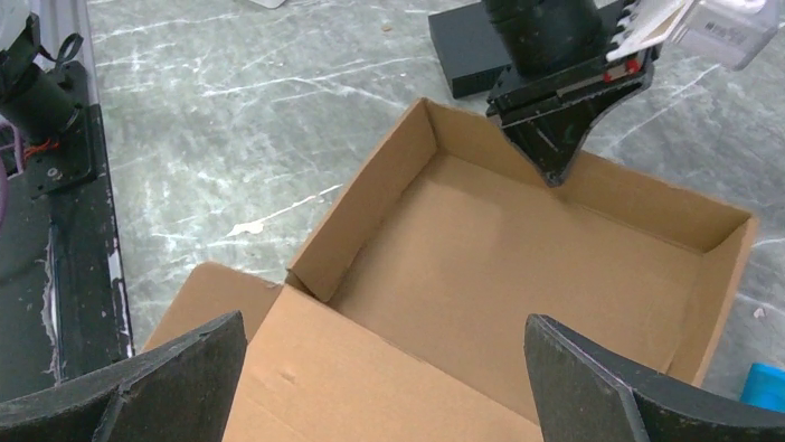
Question: What sign is the blue cap at pixel (768, 394)'s horizontal offset from centre if rightward counts as positive, negative or positive?
Answer: positive

Question: A hand reaching in from which edge of the photo is less likely to knock the blue cap at pixel (768, 394), left or right?
Answer: left

